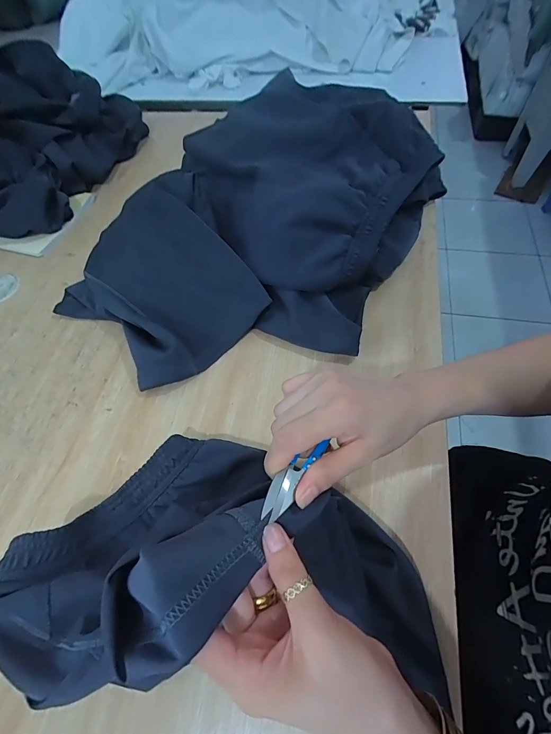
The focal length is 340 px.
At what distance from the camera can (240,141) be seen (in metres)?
0.510

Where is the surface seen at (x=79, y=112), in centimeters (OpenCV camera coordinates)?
(-38.2, -49.6, 65.7)

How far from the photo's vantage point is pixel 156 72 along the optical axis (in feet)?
3.027

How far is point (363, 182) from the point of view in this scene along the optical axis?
44.9 centimetres

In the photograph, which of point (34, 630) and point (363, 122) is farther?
point (363, 122)

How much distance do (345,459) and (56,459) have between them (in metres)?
0.359

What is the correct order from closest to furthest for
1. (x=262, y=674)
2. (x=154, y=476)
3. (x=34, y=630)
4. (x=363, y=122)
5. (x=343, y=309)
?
(x=262, y=674) < (x=34, y=630) < (x=154, y=476) < (x=343, y=309) < (x=363, y=122)

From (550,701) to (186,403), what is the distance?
0.417 metres

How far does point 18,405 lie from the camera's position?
444mm

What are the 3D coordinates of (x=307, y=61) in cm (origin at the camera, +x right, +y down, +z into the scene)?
(8.1, -78.8, 86.9)

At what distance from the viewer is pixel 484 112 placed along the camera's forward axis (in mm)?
1792

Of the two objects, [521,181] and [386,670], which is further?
[521,181]

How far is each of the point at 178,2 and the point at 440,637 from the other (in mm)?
1311

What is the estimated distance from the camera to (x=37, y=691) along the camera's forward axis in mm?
230

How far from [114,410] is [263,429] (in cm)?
19.4

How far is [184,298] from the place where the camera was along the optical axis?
463 mm

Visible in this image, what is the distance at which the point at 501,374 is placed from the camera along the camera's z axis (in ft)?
0.914

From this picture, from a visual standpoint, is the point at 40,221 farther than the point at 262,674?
Yes

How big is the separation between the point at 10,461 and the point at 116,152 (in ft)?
2.118

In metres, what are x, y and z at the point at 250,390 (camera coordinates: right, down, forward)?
(-0.032, 0.029, 0.430)

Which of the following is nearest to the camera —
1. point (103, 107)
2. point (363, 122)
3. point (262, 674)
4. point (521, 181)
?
point (262, 674)

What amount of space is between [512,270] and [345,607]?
167.8cm

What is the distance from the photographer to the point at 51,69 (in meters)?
0.658
